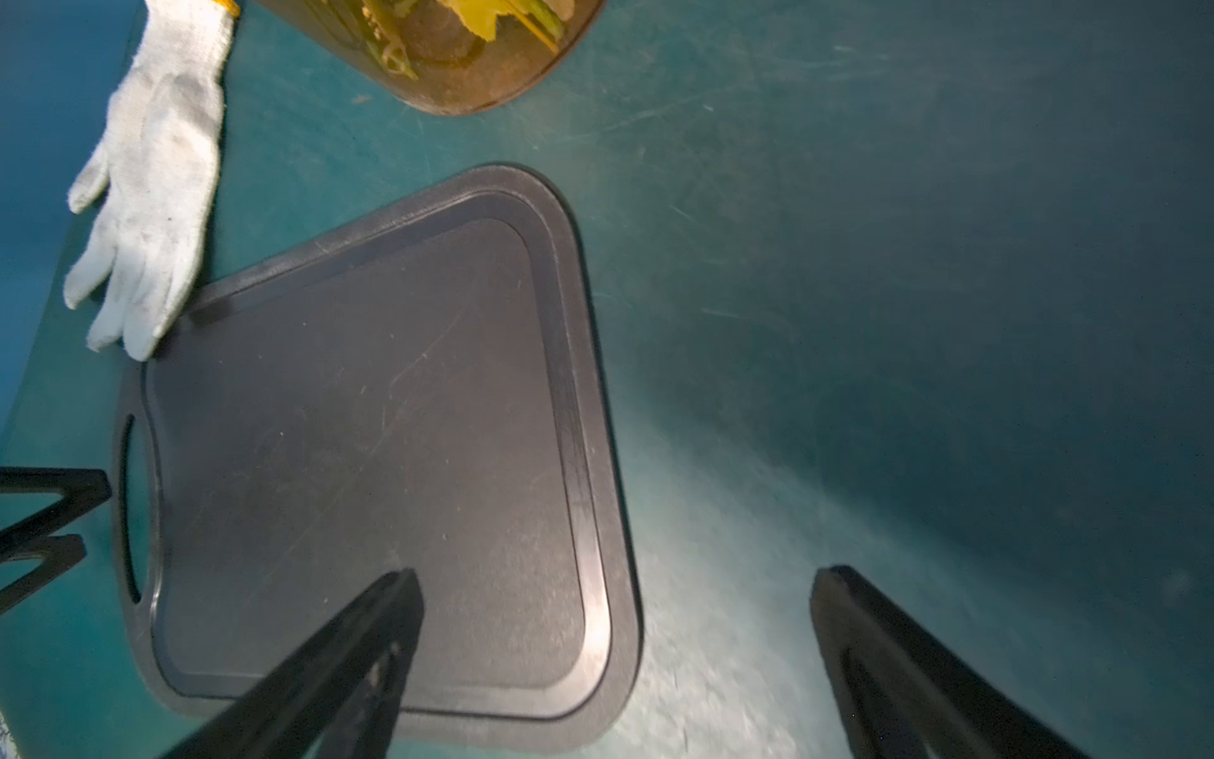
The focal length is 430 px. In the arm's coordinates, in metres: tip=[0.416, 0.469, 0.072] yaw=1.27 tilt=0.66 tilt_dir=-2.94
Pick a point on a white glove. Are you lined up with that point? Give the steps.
White glove: pixel (150, 197)
Spot straight below the gripper: (670, 553)
Error right in the picture ≈ -0.299 m
Error up in the picture ≈ 0.157 m
Picture right, in the arm's axes = (cos(yaw), sin(yaw)) = (cos(1.27), sin(1.27)) = (0.296, 0.955)
Picture up, in the arm's axes = (-sin(yaw), cos(yaw)) = (-0.955, 0.296)
Move = error right × picture right + error up × picture up = -0.299 × (0.296, 0.955) + 0.157 × (-0.955, 0.296) = (-0.238, -0.239) m
Target = tip + move = (0.416, 0.469) + (-0.238, -0.239) = (0.178, 0.230) m
Distance to move = √((-0.238)² + (-0.239)²) = 0.337 m
Lined up (within 0.02 m)? 0.337 ≥ 0.02, so no
